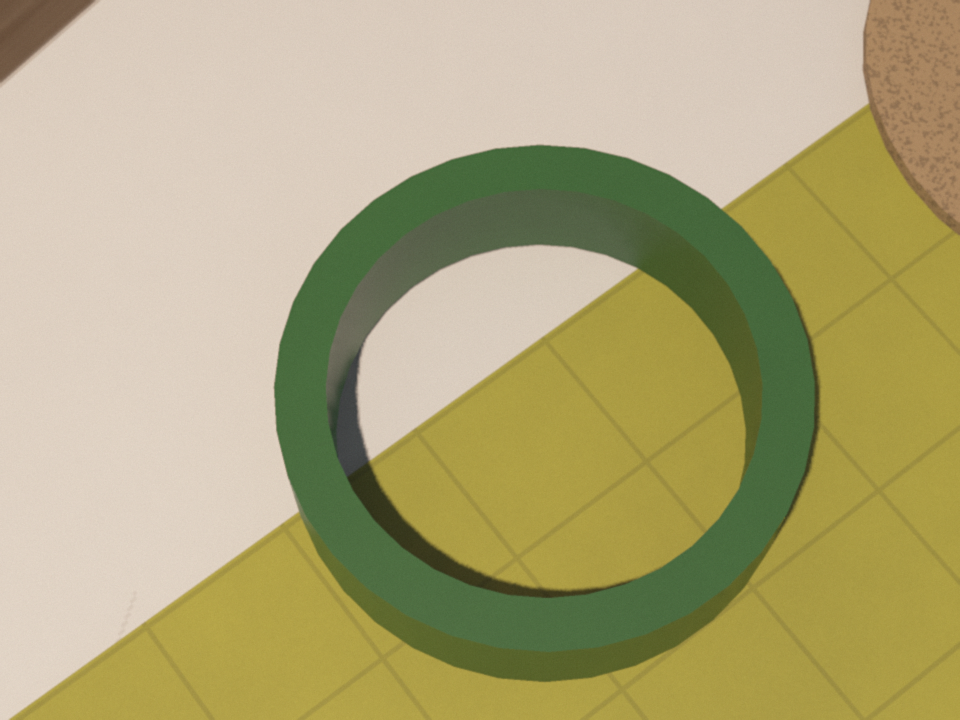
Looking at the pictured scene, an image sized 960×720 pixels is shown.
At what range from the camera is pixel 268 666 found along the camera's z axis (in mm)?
339

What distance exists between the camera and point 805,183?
373mm

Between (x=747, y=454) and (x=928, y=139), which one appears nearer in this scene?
(x=747, y=454)

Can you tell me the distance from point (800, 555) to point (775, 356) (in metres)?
0.04

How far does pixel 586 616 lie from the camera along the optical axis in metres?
0.32

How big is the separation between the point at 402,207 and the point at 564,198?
3.0 cm

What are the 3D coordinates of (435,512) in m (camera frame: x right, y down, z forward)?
(-0.008, 0.028, 0.349)

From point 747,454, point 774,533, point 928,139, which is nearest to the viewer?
point 774,533

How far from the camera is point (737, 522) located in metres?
0.32

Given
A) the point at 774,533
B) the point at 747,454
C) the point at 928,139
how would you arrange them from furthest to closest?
the point at 928,139
the point at 747,454
the point at 774,533

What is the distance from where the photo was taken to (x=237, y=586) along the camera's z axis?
344 mm

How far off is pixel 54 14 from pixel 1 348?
42.3 centimetres

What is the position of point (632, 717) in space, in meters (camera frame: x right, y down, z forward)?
(0.027, 0.063, 0.335)

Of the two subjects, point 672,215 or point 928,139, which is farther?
point 928,139

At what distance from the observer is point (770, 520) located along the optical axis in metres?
0.32

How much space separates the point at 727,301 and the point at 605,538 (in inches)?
1.90

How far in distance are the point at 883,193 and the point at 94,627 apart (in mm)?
171

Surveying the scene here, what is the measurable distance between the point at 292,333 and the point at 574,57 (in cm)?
9.1

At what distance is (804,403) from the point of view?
0.33 meters

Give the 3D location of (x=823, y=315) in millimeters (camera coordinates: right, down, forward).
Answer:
(65, -8, 363)

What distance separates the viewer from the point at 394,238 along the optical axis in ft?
1.12

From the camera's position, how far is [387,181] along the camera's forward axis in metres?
0.38
